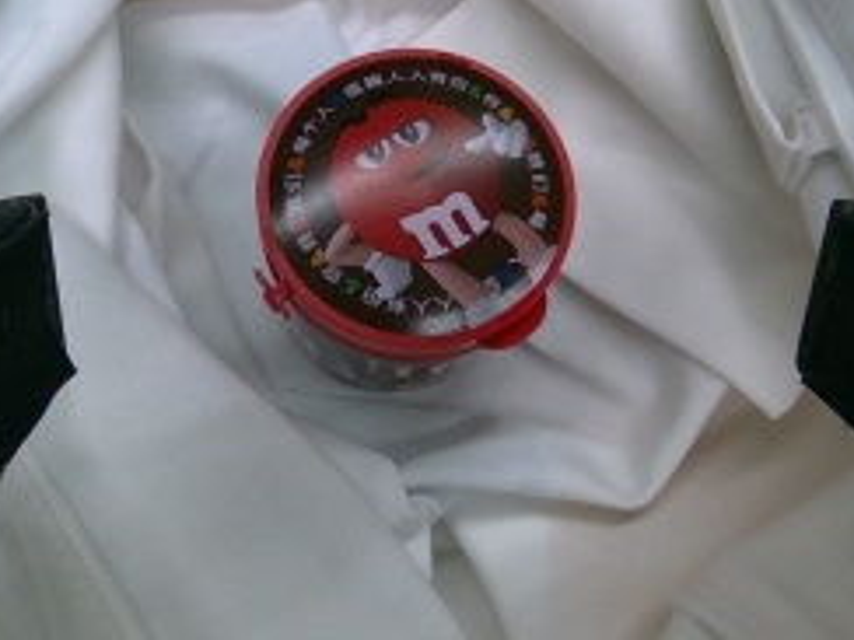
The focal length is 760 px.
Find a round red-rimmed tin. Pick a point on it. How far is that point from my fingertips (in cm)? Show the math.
Where the fingertips would meet: at (445, 234), depth ≈ 11.2 cm
Round red-rimmed tin: at (418, 176), depth ≈ 15.1 cm
Ahead = object depth - fingertip depth = 15.1 - 11.2 = 3.9 cm
Right of the fingertips ≈ -0.2 cm
Down from the fingertips ≈ -1.1 cm
Total distance = sqrt(ahead^2 + right^2 + down^2) = sqrt(3.9^2 + (-0.2)^2 + (-1.1)^2) = 4.1 cm
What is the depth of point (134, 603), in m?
0.13
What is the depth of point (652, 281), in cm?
21.4
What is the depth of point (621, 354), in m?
0.21
